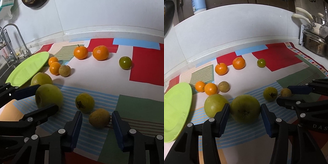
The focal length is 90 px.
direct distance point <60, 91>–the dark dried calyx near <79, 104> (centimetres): 4.1
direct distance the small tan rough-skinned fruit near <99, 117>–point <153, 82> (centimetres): 13.0
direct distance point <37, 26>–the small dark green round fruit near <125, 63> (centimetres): 50.6
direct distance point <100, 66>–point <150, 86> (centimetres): 12.1
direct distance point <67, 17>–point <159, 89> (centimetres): 40.7
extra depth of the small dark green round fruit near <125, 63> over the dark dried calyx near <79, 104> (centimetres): 4.7
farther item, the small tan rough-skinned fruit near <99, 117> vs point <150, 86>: point <150, 86>
